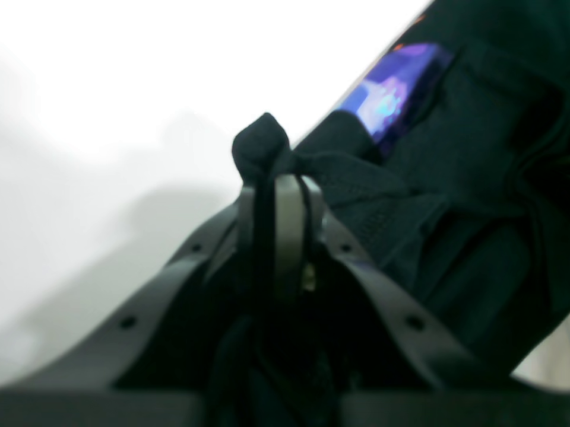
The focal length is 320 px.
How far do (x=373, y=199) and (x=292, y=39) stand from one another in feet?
0.310

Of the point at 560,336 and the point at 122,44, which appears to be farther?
the point at 560,336

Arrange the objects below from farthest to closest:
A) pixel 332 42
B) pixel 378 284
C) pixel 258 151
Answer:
1. pixel 332 42
2. pixel 258 151
3. pixel 378 284

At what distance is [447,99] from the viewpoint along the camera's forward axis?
0.178m

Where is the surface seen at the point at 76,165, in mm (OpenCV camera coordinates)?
(-101, -23, 153)

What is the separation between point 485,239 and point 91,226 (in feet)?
0.659

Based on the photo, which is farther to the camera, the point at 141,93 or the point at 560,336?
the point at 560,336

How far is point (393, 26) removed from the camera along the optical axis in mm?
179

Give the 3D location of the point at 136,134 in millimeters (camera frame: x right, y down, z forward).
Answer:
(-73, -39, 157)

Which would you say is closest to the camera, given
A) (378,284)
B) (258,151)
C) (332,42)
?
(378,284)

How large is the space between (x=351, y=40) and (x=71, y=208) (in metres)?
0.167

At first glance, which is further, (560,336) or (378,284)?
(560,336)

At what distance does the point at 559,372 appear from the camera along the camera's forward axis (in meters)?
0.229

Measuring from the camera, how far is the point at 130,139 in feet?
0.513

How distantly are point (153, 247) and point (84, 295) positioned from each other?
0.040 metres

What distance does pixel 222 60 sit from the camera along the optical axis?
0.163 meters

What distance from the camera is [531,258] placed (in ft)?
0.577

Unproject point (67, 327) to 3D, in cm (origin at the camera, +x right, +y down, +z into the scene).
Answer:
(-10.5, 5.5, 15.2)

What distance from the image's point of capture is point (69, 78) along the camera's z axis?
0.150 meters

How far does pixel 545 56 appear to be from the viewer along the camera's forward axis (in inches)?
7.77

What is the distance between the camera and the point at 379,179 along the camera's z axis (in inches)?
5.83

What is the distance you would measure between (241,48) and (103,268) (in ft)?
0.429

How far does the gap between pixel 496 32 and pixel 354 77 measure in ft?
0.310
